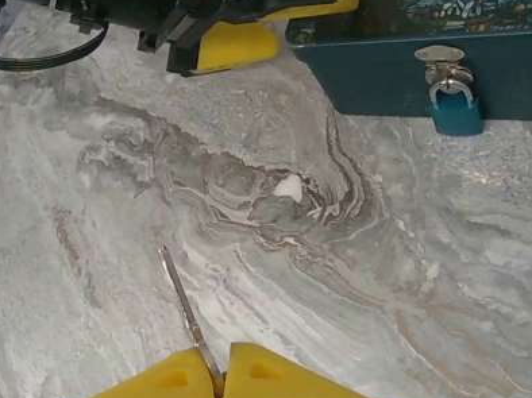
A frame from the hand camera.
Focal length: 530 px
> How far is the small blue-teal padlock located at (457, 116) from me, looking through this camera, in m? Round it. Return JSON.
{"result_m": 0.29}
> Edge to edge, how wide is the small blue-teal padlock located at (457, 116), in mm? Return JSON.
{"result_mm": 24}
